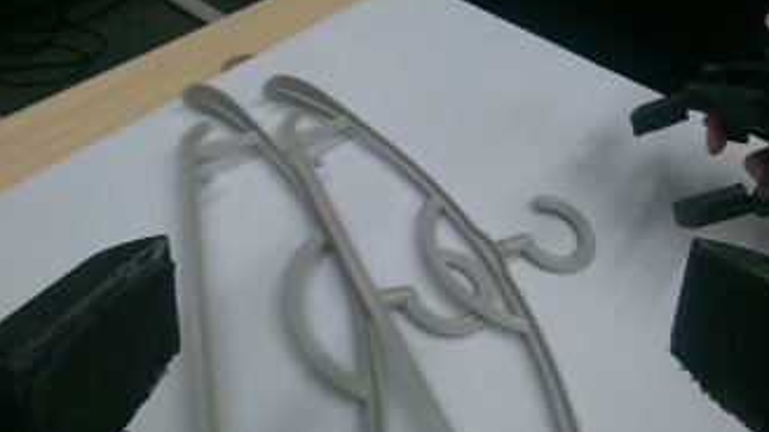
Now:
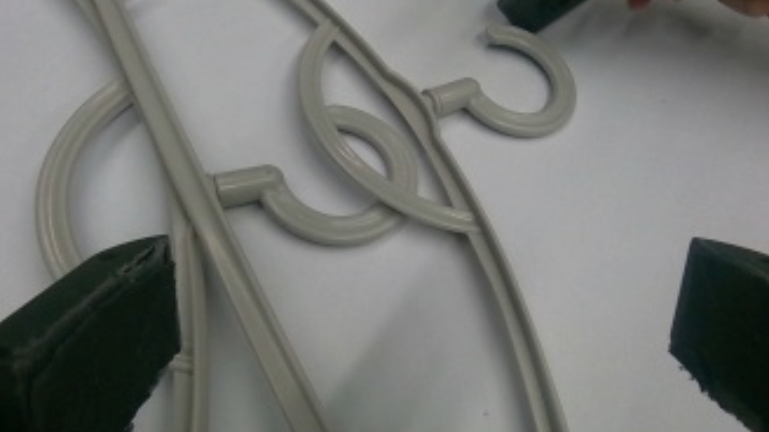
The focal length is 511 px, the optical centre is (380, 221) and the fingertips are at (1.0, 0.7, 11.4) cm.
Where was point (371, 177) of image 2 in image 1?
[467, 294]
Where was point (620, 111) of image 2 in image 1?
[626, 256]
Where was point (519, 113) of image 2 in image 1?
[558, 256]
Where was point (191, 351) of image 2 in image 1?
[375, 392]
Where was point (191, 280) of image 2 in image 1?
[372, 351]
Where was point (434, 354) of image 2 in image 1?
[508, 405]
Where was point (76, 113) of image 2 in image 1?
[298, 249]
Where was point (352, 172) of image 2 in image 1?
[455, 291]
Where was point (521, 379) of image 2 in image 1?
[560, 423]
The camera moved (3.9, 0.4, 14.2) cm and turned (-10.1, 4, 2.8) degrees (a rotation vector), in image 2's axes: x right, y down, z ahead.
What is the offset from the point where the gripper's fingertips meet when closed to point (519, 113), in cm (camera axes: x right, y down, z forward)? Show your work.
Match in image 1: (558, 256)
Lens distortion: small
With the camera's turn undone = (558, 256) rotated by (10.1, -4, -2.8) degrees = (519, 158)
Parallax in y = 158 - 113 = 45 px
Pixels from centre = 158 - 221 = -63 px
Depth = (focal length * move down - pixels from centre * move ahead) / parallax = (511 * 0.4 - (-63) * 14.2) / 45 = (204.4 - (-894.6)) / 45 = 1099 / 45 = 24.4 cm
Right of the camera = (x - centre x) * depth / focal length = (519 - 380) * 24.4 / 511 = 6.6 cm
Down from the camera = (y - centre y) * depth / focal length = (113 - 221) * 24.4 / 511 = -5.2 cm
From the fingertips = (right, down, depth) - fingertips = (6.6, -5.2, 24.4) - (1.0, 0.7, 11.4) = (5.6, -5.9, 13.0) cm
Between the fingers? no
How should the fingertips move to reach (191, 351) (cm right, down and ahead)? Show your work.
Match in image 1: (375, 392)
Lens distortion: small
With the camera's turn undone = (375, 392) rotated by (10.1, -4, -2.8) degrees = (346, 298)
Parallax in x = 346 - 191 = 155 px
Pixels from centre = 346 - 380 = -34 px
Depth = (focal length * move right - pixels from centre * move ahead) / parallax = (511 * 3.9 - (-34) * 14.2) / 155 = (1992.9 - (-482.8)) / 155 = 2475.7 / 155 = 16.0 cm
Right of the camera = (x - centre x) * depth / focal length = (191 - 380) * 16.0 / 511 = -5.9 cm
Down from the camera = (y - centre y) * depth / focal length = (351 - 221) * 16.0 / 511 = 4.1 cm
From the fingertips = (right, down, depth) - fingertips = (-5.9, 4.1, 16.0) - (1.0, 0.7, 11.4) = (-6.9, 3.4, 4.6) cm
Between the fingers? no
